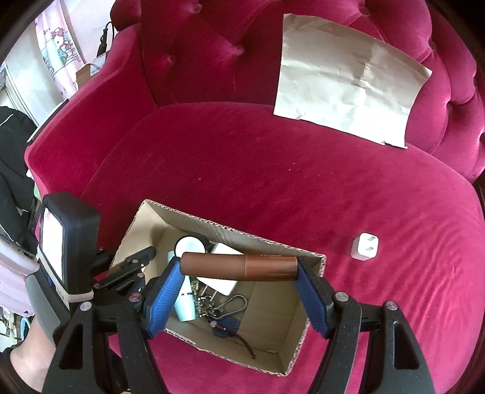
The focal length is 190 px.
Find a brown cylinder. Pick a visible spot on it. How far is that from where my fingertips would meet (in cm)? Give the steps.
Where the fingertips would meet: at (240, 260), depth ≈ 12.9 cm
Brown cylinder: at (239, 266), depth ≈ 10.0 cm
Ahead = object depth − fingertip depth = 10.0 − 12.9 = -2.9 cm
Right of the fingertips ≈ -0.1 cm
Down from the fingertips ≈ -0.4 cm
Straight-line distance = √(ahead² + right² + down²) = √((-2.9)² + (-0.1)² + (-0.4)²) = 2.9 cm
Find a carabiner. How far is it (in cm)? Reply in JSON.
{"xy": [226, 308], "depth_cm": 19.5}
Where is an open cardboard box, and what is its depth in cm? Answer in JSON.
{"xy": [272, 342], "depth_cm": 17.0}
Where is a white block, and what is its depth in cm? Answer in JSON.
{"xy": [221, 285], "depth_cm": 18.8}
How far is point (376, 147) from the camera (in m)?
0.27
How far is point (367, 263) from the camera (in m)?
0.20
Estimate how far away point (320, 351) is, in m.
0.16
